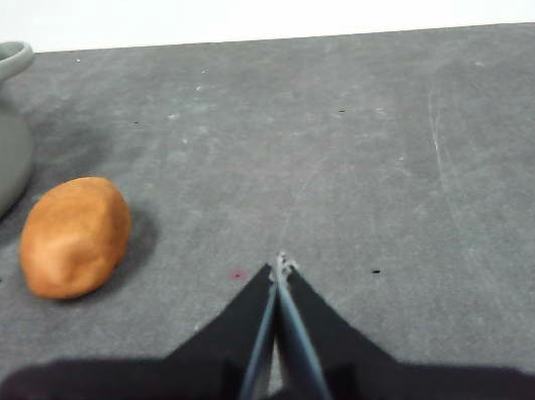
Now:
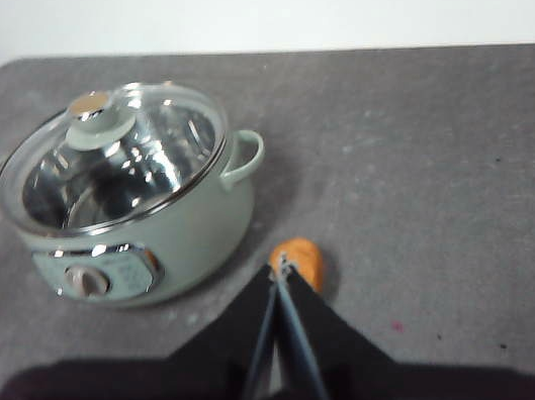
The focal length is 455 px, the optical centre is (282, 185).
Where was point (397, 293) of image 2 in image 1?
[236, 239]
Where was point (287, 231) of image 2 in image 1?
hidden
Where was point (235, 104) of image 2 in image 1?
[32, 90]
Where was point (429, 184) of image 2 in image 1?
[270, 135]
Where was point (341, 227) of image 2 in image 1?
[162, 184]
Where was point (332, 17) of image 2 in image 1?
[155, 6]
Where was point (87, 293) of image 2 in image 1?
out of view
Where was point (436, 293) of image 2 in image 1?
[286, 231]
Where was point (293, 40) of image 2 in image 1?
[114, 35]
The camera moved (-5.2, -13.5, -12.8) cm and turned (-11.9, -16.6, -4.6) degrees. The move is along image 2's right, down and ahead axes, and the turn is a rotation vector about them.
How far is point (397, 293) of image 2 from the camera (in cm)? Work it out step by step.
In image 1: (236, 239)
Lens distortion: small
With the camera's turn undone = (236, 239) rotated by (11.9, 16.6, 4.6) degrees = (369, 145)
Parallax in y = 145 - 293 = -148 px
Pixels from centre = 145 - 185 = -40 px
Depth = (focal length · move down - pixels from centre · move ahead) / parallax = (455 · (-13.5) - (-40) · (-12.8)) / (-148) = (-6142.5 - 512) / (-148) = -6654.5 / (-148) = 45.0 cm
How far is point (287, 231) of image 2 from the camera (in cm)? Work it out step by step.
In image 1: hidden, so can't triangulate
Depth ≈ 53.2 cm
